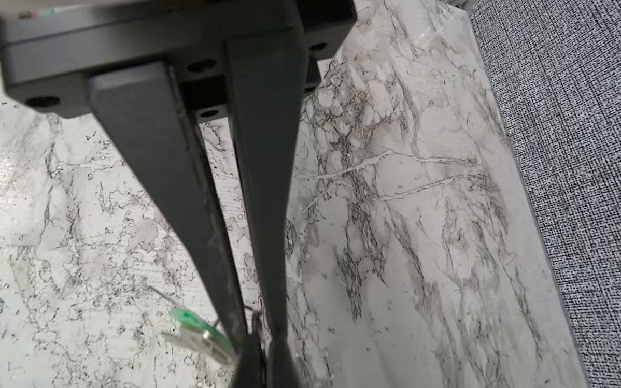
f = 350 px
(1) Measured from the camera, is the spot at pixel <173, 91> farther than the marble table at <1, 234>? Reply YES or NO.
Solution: NO
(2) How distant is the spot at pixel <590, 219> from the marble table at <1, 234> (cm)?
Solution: 69.8
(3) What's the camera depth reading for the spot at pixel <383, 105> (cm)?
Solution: 51.1
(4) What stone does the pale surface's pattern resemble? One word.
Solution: Marble
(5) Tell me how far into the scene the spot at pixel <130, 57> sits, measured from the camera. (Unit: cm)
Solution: 7.1
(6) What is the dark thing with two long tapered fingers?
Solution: It is a robot-style gripper.
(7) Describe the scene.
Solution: A dark two-fingered gripper reaches down over a pale, grey-veined surface. A small green and whitish object is partly visible by its fingertips. A speckled grey woven-looking material runs along the right side.
